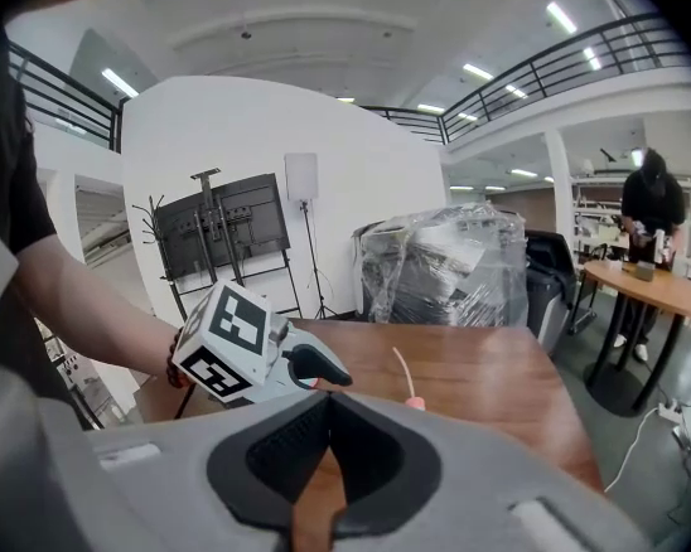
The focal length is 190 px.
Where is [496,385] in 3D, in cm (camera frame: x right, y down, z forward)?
(28.0, 19.1, 27.0)

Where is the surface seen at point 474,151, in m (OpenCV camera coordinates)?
(2.749, -2.660, 3.343)

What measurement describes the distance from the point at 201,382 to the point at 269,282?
1.726 m

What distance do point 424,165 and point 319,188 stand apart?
149.0 cm

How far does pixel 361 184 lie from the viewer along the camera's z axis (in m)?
1.951

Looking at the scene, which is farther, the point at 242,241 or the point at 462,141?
the point at 462,141

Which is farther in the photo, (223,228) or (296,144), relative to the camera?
(296,144)

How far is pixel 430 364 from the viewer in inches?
14.35

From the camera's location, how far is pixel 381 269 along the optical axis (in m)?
0.786

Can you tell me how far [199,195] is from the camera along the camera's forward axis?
4.318 ft

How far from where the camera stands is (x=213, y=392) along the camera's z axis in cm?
12.9

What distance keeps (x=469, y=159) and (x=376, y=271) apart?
4.676 meters

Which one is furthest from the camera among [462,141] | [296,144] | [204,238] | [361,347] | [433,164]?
[462,141]

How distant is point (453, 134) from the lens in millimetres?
3838

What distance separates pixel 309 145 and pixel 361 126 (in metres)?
0.696

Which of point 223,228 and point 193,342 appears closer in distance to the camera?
point 193,342

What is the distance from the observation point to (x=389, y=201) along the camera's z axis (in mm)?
2095

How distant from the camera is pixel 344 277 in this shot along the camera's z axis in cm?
199.1

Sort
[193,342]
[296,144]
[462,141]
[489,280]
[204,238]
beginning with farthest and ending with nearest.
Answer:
[462,141]
[296,144]
[204,238]
[489,280]
[193,342]

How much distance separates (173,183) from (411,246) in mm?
2078

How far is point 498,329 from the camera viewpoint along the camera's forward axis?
1.428 ft

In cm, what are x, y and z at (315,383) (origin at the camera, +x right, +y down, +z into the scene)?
(-5.8, 21.6, 34.4)

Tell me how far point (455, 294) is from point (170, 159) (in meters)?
2.430
